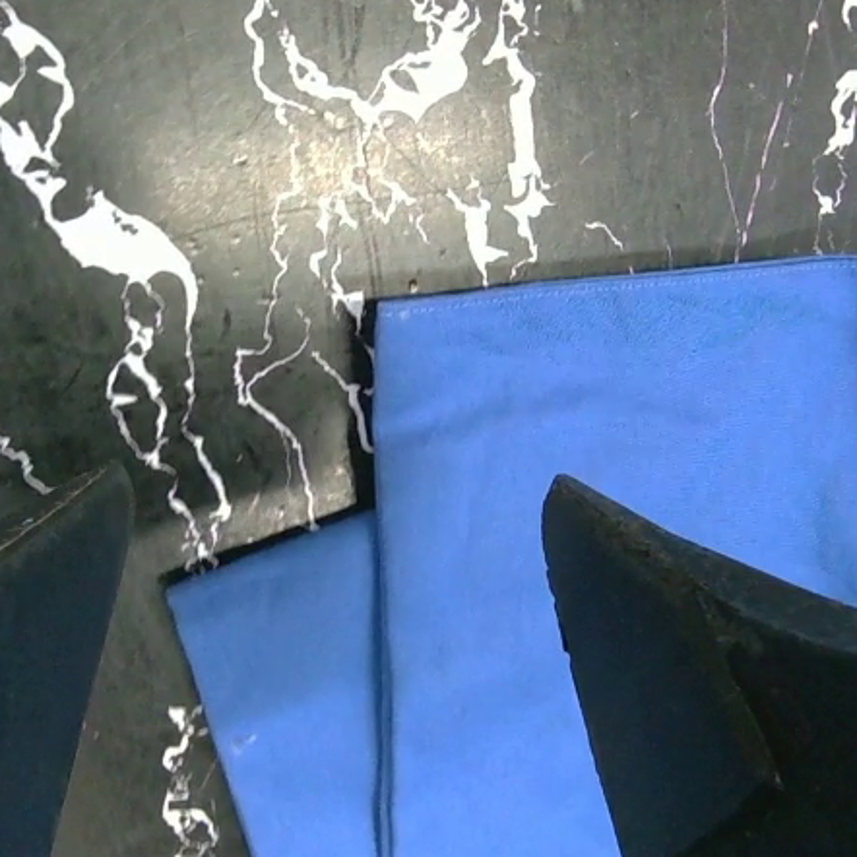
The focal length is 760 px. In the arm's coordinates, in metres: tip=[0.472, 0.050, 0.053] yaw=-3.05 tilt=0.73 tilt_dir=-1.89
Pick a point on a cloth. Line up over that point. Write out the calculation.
Cloth: pixel (774, 410)
Going straight down, the gripper lands at: (281, 442)
Error right in the picture ≈ 0.139 m
Error up in the picture ≈ 0.001 m
Picture right, in the arm's axes = (cos(yaw), sin(yaw)) = (cos(-3.05), sin(-3.05)) = (-0.996, -0.091)
Picture up, in the arm's axes = (-sin(yaw), cos(yaw)) = (0.091, -0.996)
Move = error right × picture right + error up × picture up = 0.139 × (-0.996, -0.091) + 0.001 × (0.091, -0.996) = (-0.138, -0.014) m
New position = tip + move = (0.472, 0.050) + (-0.138, -0.014) = (0.334, 0.036) m
Length of the move = √((-0.138)² + (-0.014)²) = 0.139 m
Lined up to begin with (within 0.02 m)? 0.139 ≥ 0.02, so no
